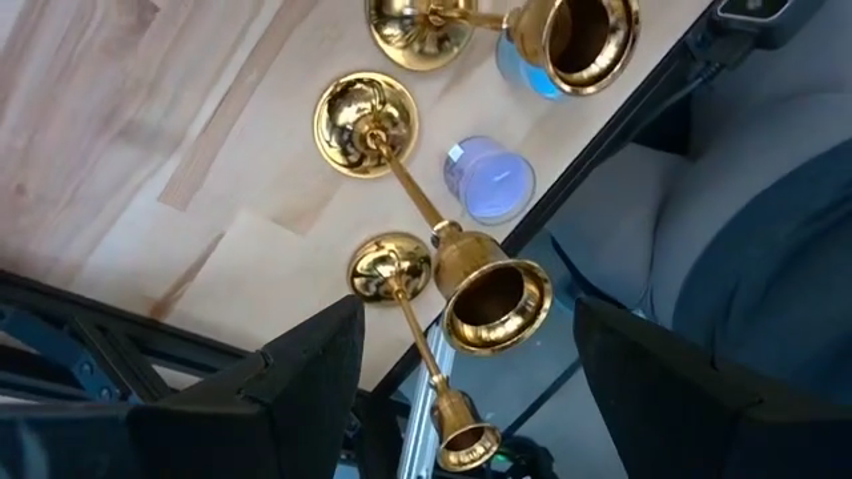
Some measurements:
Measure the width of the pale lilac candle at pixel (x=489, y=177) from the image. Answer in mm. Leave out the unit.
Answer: 48
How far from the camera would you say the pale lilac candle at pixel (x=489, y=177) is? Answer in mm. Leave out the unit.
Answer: 280
